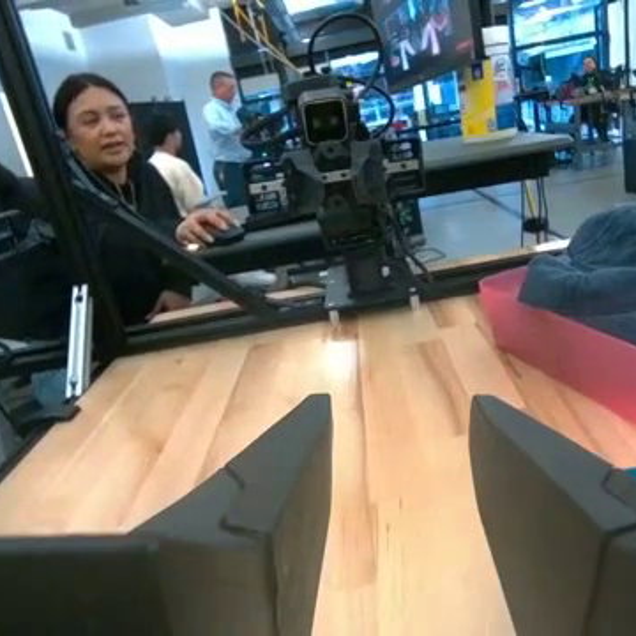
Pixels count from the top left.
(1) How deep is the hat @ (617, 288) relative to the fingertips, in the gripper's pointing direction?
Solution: roughly 33.5 cm
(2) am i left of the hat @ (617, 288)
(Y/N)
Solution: Y
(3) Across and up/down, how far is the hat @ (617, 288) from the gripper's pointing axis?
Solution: right by 19.5 cm and down by 7.9 cm
